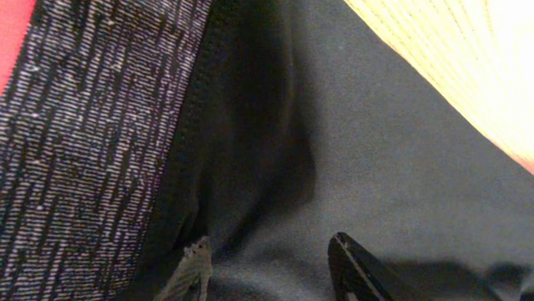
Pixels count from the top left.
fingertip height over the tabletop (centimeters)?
The drop is 1.6 cm.
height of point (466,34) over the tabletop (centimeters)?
Its height is 0.0 cm.
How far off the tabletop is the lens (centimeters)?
The camera is at 9.2 cm.
